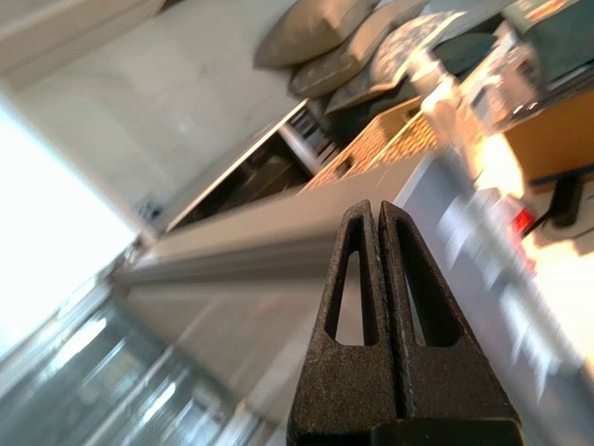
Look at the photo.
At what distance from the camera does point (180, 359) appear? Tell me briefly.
Roughly 747 millimeters.
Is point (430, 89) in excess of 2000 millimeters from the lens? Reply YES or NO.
NO
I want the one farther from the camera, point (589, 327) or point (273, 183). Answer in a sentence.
Point (273, 183), it's more distant.
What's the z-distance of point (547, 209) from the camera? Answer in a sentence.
The camera is 668 millimeters from point (547, 209).
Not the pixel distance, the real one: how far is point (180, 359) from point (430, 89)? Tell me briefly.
Just about 755 millimeters.
